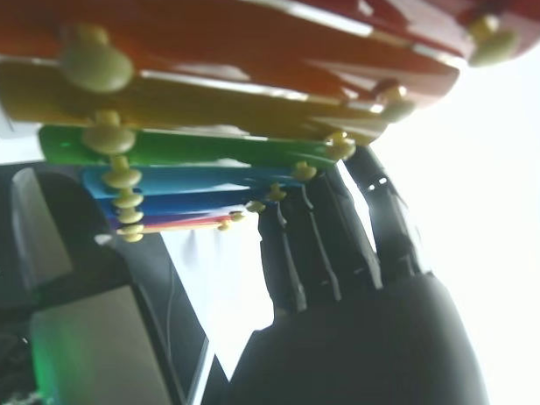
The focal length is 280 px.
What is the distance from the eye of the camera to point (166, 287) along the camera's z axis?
515mm

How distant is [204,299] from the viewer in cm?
47.3

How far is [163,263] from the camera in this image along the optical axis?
0.52 m

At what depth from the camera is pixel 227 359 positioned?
1.494ft
